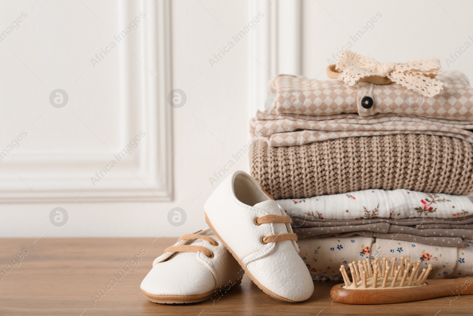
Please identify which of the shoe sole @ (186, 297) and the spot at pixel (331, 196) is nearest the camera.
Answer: That's the shoe sole @ (186, 297).
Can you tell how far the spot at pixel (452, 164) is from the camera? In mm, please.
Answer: 412 millimeters or so.
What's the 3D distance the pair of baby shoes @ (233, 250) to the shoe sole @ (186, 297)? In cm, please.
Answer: Straight line: 5.4 centimeters.
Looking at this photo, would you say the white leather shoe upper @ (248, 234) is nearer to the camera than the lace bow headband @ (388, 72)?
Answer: Yes
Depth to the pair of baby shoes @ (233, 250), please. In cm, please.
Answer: Maybe 36.9 centimeters.
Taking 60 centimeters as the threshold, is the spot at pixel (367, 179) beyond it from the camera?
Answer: No
